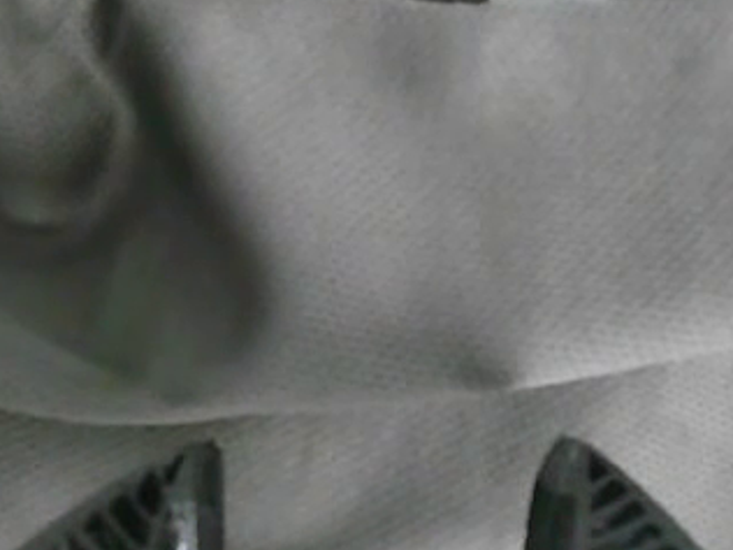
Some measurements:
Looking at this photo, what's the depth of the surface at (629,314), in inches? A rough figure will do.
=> Around 5 inches.
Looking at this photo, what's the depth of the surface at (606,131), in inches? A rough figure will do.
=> Around 5 inches.
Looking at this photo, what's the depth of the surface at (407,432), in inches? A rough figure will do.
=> Around 6 inches.
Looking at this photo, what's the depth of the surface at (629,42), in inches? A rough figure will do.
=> Around 6 inches.
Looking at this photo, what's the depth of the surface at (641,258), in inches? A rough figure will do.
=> Around 5 inches.
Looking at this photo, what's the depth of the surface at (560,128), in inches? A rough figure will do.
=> Around 5 inches.
